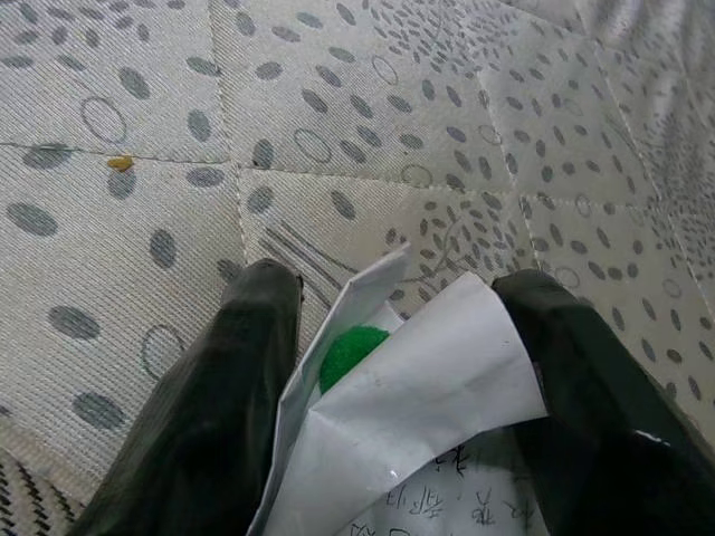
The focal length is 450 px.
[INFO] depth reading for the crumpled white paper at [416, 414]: 6.9 centimetres
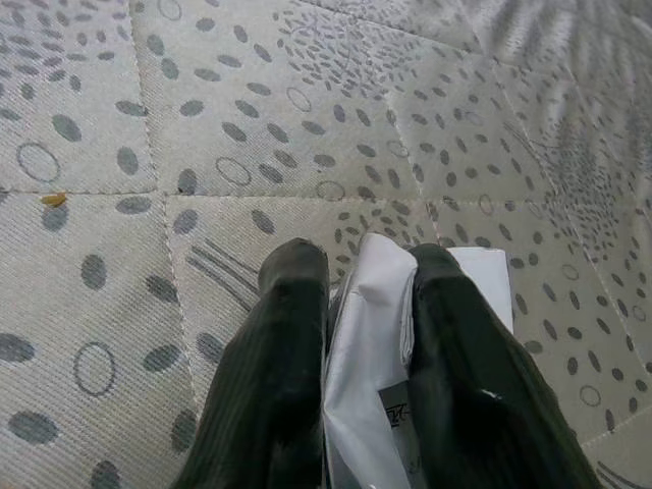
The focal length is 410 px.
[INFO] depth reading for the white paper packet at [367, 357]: 7.6 centimetres
